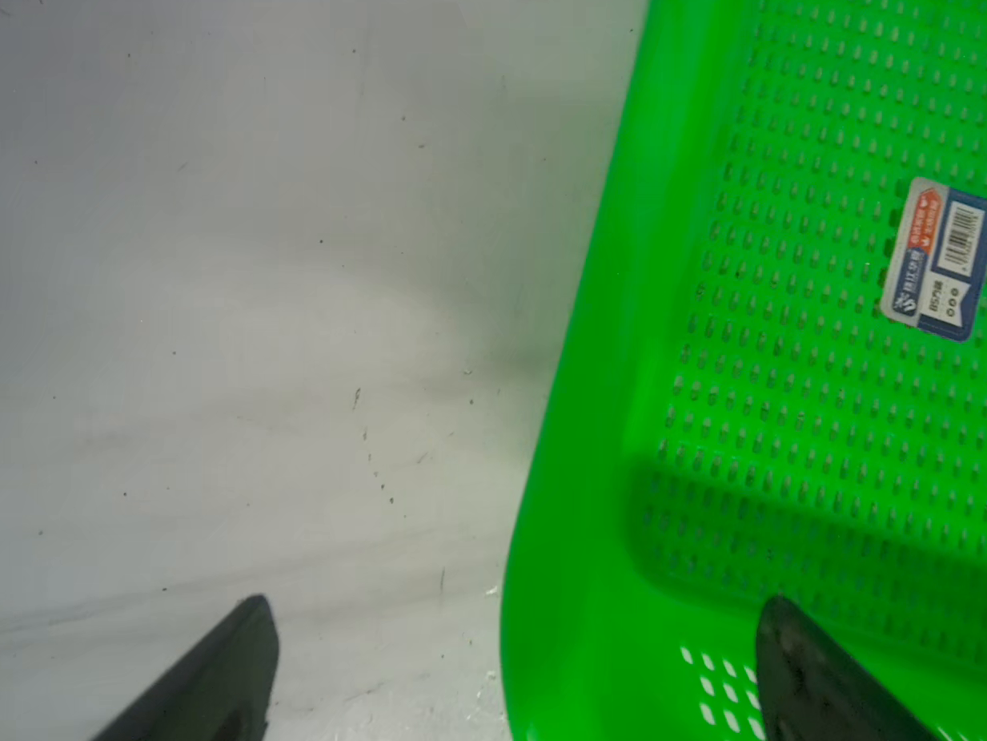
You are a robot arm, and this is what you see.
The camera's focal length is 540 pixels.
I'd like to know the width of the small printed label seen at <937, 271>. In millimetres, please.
Approximately 35 millimetres.

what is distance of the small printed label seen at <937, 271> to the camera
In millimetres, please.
Approximately 205 millimetres.

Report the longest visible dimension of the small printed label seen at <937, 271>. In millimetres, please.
Approximately 53 millimetres.

